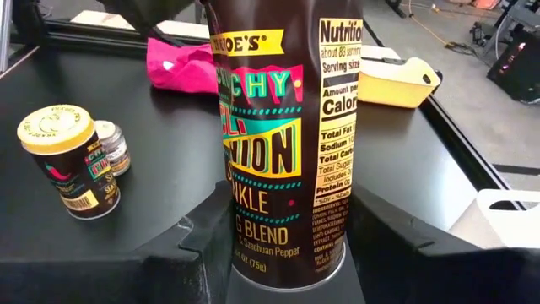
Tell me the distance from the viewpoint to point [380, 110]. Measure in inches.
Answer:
Maybe 19.8 in.
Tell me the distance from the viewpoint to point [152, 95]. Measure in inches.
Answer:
Maybe 17.3 in.
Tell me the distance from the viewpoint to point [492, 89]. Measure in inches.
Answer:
Maybe 104.1 in.
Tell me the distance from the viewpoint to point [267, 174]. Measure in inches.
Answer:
Maybe 3.2 in.
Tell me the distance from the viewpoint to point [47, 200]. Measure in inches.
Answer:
Maybe 11.1 in.
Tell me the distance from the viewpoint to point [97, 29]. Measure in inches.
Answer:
Maybe 20.8 in.
